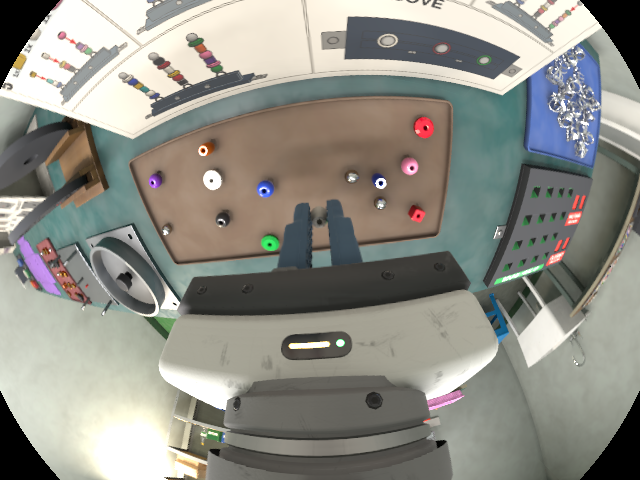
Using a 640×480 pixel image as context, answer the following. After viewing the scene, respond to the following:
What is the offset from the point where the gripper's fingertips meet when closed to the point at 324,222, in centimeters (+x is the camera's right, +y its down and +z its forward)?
(0.4, 0.9, -1.1)

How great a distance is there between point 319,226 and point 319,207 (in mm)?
15

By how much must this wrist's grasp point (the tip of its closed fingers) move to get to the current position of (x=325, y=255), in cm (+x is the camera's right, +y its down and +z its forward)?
(0.8, 4.0, 10.0)

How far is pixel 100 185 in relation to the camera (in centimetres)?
17.5

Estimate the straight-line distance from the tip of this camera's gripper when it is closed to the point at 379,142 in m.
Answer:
0.093

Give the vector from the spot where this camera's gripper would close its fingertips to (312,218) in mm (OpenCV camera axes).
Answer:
(-5, 6, -11)

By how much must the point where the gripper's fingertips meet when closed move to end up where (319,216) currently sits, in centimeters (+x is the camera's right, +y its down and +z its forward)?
(0.0, 0.5, -1.4)

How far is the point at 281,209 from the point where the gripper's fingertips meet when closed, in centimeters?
7.1

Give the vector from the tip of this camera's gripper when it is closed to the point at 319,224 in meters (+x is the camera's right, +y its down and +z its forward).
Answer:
(0.000, 0.010, -0.009)

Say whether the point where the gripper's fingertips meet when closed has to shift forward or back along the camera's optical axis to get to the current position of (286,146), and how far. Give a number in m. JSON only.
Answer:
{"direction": "forward", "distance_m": 0.020}

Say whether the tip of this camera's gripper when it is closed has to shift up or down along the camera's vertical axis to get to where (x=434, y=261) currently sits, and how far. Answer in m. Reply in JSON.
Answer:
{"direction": "down", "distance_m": 0.029}

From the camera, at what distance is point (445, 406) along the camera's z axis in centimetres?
158.2

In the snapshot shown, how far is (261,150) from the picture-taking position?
0.184m

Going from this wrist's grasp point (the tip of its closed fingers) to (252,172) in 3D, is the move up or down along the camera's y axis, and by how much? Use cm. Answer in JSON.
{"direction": "up", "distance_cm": 4.6}

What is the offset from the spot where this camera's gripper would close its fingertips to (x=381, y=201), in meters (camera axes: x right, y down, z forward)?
(0.062, -0.017, 0.042)

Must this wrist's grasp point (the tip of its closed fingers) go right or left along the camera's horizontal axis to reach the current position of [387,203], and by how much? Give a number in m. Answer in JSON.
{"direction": "right", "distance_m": 0.073}

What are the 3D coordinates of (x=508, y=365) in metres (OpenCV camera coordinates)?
(2.491, 1.658, 1.667)

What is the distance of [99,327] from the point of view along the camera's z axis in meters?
1.010
